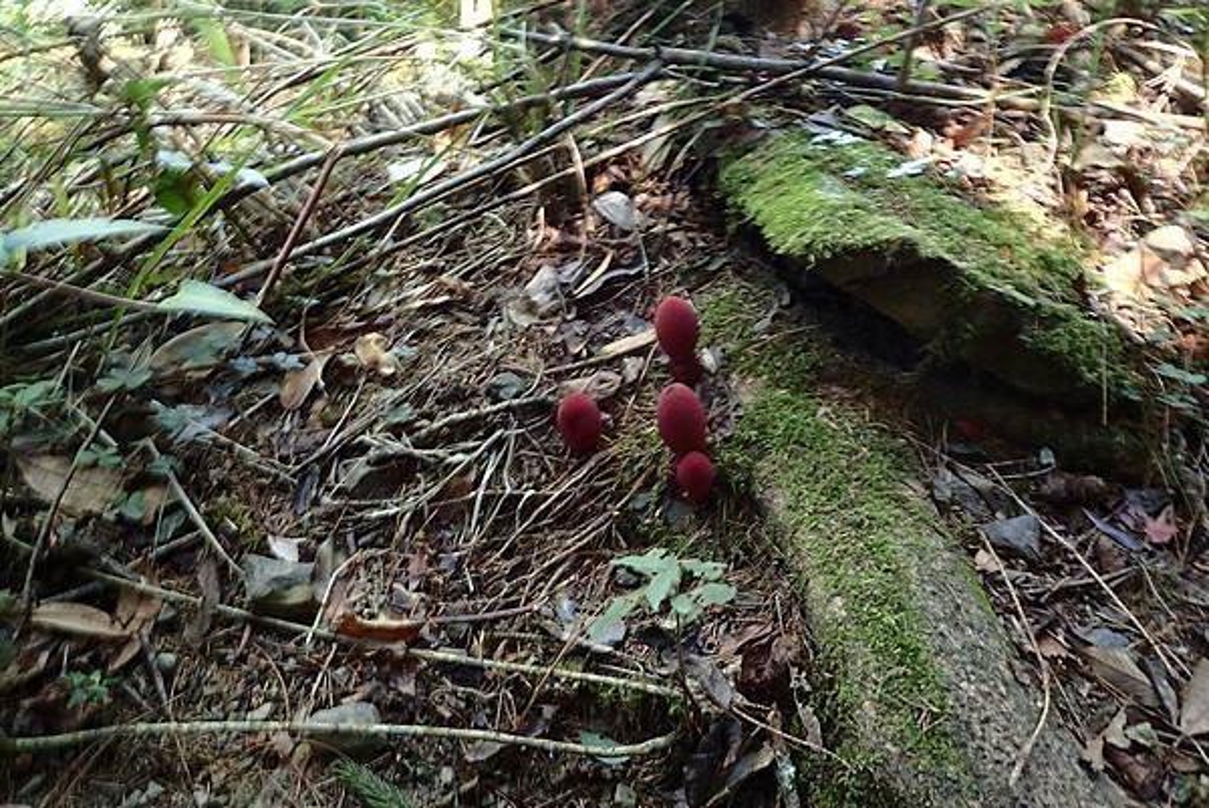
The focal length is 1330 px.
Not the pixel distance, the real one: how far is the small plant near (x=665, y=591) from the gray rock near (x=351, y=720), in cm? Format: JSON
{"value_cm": 29.6}
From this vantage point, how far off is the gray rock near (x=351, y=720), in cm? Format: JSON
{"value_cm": 103.9}
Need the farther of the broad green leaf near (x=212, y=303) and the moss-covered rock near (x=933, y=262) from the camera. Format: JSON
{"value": "moss-covered rock"}
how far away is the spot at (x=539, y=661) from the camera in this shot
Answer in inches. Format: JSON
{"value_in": 41.8}
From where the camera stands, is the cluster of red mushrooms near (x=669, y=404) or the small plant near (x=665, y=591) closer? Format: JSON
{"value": "small plant"}
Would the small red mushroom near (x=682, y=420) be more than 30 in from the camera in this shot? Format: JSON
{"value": true}
